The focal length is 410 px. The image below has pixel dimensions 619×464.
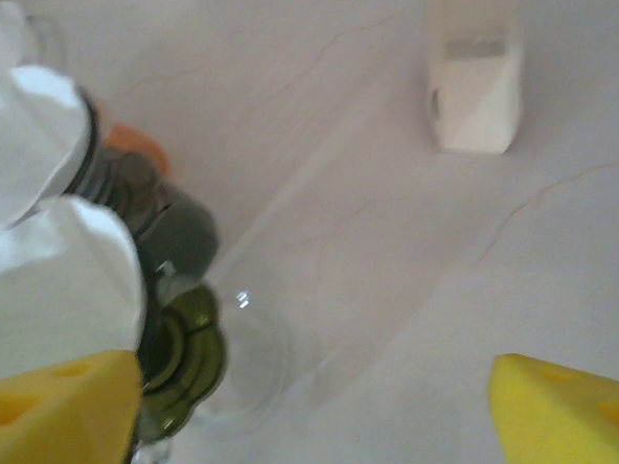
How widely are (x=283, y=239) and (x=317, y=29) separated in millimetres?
247

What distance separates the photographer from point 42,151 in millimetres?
248

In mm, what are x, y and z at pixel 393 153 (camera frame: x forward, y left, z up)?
(372, -76, 72)

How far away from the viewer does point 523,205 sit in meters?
0.328

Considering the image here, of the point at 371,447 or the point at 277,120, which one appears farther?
the point at 277,120

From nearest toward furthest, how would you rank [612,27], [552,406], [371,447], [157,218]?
[552,406] → [371,447] → [157,218] → [612,27]

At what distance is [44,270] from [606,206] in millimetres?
374

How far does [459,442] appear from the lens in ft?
0.917

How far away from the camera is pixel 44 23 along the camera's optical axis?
0.576 meters

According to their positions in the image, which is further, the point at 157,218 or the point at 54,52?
the point at 54,52

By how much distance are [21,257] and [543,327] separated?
321 millimetres

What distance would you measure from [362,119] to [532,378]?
343mm

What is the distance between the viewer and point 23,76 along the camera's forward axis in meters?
0.245

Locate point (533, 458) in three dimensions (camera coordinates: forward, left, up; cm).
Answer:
(7.7, -4.2, -4.2)

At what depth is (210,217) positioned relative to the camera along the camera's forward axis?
1.284ft

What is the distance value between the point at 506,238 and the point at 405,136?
0.127m

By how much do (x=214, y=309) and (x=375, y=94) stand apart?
0.892 ft

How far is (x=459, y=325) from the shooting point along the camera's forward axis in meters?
0.307

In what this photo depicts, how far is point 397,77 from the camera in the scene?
40.1 cm

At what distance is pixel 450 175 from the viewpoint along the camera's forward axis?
0.352 m

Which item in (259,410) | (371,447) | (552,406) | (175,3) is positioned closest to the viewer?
(552,406)

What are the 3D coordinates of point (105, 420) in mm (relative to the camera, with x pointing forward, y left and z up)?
(80, 40, -37)

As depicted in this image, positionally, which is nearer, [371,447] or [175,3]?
[371,447]
